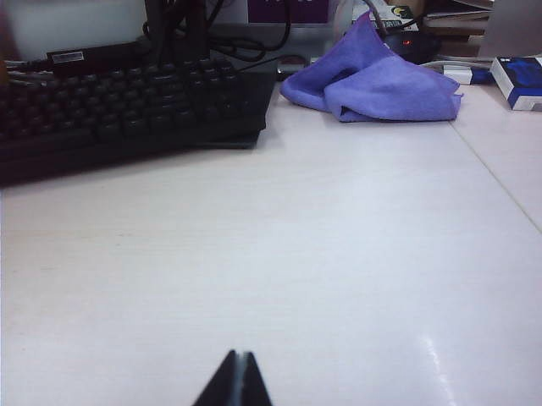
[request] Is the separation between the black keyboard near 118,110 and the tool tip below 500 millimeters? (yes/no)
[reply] yes
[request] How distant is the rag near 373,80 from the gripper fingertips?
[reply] 44.9 centimeters
